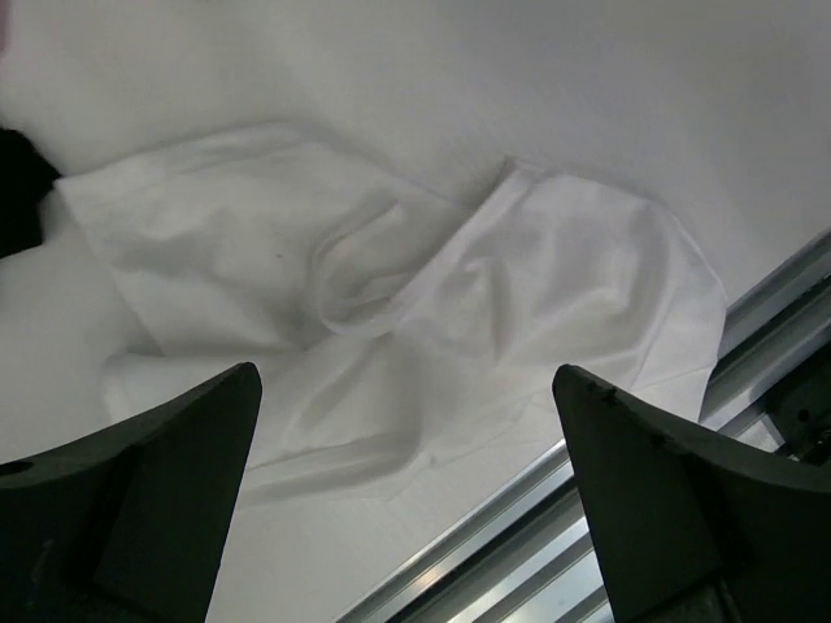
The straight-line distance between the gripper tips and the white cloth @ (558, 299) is 7.8 cm.
